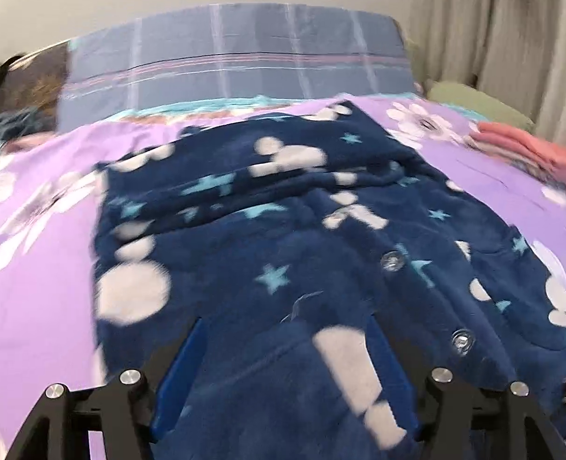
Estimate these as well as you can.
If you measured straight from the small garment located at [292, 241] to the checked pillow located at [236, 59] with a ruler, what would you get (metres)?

Around 0.916 metres.

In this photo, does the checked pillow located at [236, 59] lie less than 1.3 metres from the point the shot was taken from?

yes

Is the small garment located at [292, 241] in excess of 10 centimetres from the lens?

yes

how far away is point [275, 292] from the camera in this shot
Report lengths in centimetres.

Close to 20.0 centimetres.

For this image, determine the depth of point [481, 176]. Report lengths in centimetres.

Maybe 38.4 centimetres.

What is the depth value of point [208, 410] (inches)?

It's 5.0 inches away.

